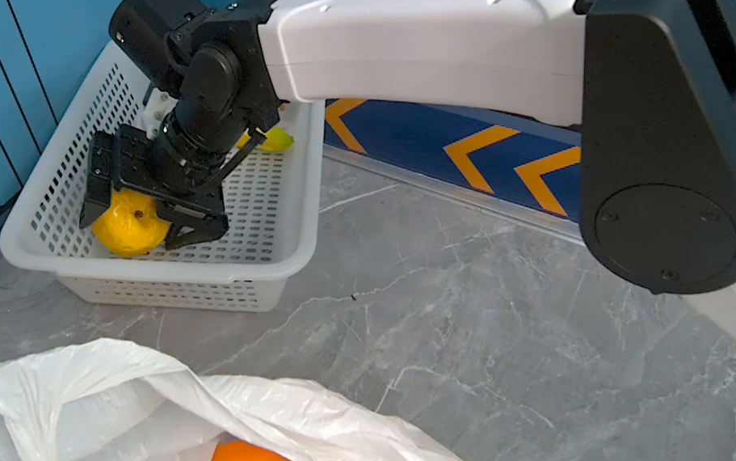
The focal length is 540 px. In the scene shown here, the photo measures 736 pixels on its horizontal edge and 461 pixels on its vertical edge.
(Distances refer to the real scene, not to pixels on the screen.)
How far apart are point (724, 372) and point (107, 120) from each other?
62.8cm

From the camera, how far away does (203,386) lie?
10.79 inches

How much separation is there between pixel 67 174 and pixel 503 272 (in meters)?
0.44

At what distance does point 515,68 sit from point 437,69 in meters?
0.04

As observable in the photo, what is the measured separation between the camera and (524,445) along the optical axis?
1.506 feet

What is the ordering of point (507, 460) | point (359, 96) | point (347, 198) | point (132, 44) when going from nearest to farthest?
point (359, 96), point (132, 44), point (507, 460), point (347, 198)

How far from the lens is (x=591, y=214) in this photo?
0.25 m

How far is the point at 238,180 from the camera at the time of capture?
61.0 centimetres

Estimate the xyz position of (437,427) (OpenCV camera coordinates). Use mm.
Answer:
(50, 146, 459)

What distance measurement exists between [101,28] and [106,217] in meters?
0.29

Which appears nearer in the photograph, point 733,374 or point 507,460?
point 507,460

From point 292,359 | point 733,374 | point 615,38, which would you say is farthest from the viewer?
point 733,374

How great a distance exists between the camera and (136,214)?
45.4 cm

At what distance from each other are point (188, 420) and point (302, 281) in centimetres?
26.0

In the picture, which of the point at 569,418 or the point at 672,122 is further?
the point at 569,418

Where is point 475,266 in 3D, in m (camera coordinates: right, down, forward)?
(0.100, 0.031, 0.567)

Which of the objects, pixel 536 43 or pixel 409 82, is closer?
pixel 536 43

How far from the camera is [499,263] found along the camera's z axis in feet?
1.88

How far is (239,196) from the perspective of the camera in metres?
0.59

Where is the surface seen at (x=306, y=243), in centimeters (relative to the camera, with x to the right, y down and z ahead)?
(-5.2, 0.9, 43.0)

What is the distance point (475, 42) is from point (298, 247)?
8.89 inches

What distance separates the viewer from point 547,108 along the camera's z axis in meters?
0.25

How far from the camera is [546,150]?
2.086ft
